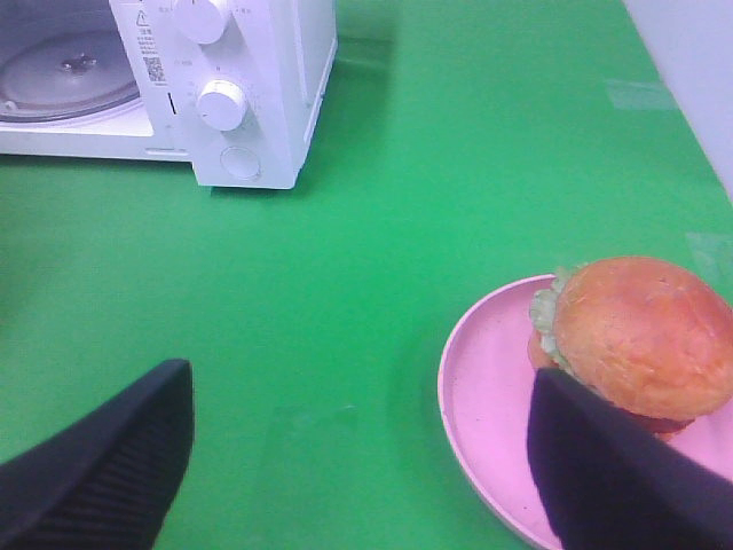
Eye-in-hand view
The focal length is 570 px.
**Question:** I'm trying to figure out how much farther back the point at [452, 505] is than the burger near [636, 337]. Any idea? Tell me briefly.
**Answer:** 0.059 meters farther.

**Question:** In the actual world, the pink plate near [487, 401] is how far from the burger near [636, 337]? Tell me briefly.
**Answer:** About 0.125 meters, straight-line.

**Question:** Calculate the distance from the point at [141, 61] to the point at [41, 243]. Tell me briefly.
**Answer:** Best guess: 0.185 meters.

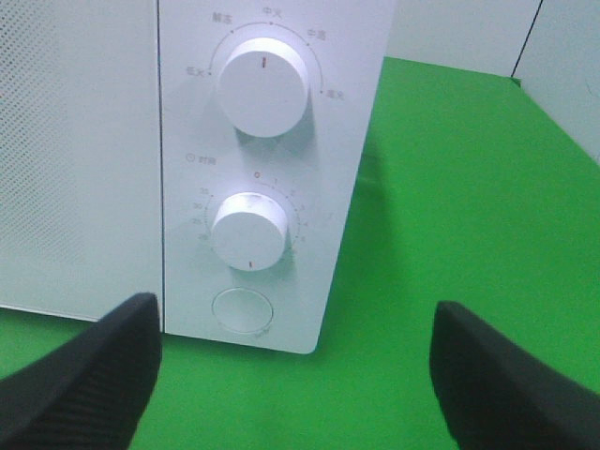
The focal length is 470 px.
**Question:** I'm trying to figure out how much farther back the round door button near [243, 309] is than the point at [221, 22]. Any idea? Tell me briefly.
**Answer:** 0.074 meters farther.

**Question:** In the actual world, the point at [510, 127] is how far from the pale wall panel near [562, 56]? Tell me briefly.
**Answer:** About 0.154 meters, straight-line.

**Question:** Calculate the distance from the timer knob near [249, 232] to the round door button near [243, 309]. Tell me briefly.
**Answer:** Best guess: 0.063 meters.

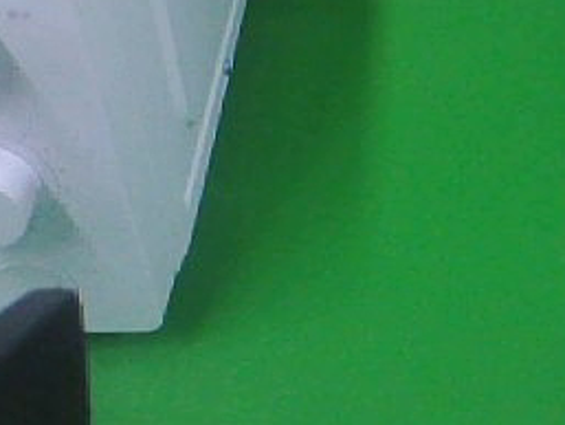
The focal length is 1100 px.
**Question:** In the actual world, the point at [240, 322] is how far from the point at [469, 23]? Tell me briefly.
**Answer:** About 0.217 meters, straight-line.

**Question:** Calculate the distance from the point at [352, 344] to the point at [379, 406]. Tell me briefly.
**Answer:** Best guess: 0.030 meters.

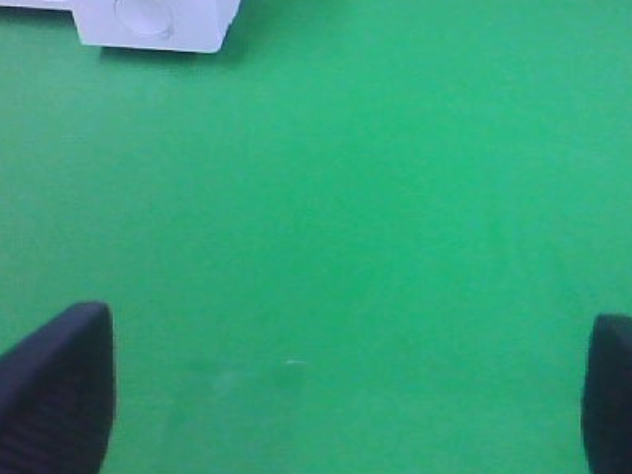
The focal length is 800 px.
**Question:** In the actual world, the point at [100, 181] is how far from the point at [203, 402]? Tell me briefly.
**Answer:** About 0.152 meters, straight-line.

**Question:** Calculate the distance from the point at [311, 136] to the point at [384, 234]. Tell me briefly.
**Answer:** Best guess: 0.084 meters.

